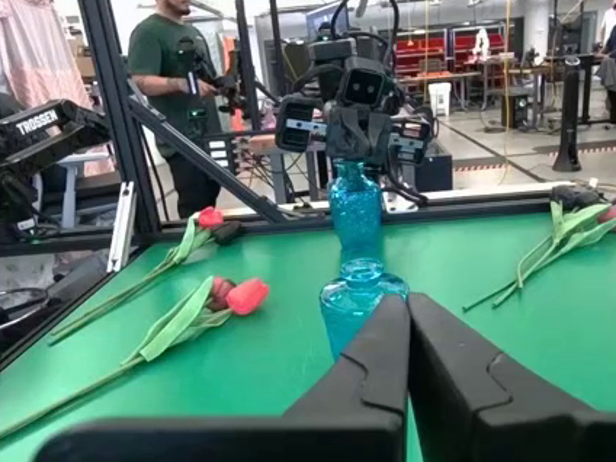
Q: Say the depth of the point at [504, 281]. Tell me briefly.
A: The point at [504, 281] sits 50.5 cm from the camera.
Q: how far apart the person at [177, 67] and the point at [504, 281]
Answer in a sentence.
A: The direct distance between the person at [177, 67] and the point at [504, 281] works out to 210.7 cm.
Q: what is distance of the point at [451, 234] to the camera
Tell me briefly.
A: The scene depth at the point at [451, 234] is 66.5 cm.
